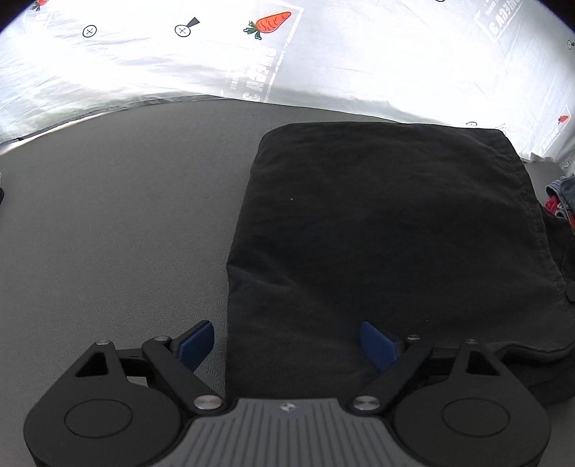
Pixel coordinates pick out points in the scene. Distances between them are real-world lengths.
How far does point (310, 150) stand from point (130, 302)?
194 mm

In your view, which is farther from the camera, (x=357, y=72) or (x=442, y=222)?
(x=357, y=72)

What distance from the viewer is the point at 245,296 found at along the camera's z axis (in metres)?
0.148

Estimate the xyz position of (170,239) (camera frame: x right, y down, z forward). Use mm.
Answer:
(-102, -19, 220)

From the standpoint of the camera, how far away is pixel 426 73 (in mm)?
346

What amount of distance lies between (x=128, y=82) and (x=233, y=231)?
41.2cm

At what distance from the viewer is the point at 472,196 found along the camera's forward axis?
0.559 feet

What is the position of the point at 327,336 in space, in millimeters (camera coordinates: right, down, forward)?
(20, 39, 133)

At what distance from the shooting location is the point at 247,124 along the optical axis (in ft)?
1.185

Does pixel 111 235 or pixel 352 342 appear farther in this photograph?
pixel 111 235

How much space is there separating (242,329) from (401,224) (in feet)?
0.382

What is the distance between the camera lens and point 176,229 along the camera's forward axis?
0.748 ft

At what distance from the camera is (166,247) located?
0.706 feet

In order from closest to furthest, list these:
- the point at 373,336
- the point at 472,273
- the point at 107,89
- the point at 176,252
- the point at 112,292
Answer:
the point at 373,336 < the point at 472,273 < the point at 112,292 < the point at 176,252 < the point at 107,89

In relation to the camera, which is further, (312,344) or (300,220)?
(300,220)

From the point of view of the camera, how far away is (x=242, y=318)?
140 millimetres

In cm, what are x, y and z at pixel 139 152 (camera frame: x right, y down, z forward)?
(-19.6, -14.2, 29.9)

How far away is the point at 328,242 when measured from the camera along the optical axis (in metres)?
0.159

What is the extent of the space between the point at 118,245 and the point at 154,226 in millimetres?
39

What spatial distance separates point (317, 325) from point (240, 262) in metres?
0.063

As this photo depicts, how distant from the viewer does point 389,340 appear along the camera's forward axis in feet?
0.347

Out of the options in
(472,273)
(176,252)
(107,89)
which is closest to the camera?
(472,273)

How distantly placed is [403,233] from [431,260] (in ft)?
0.084
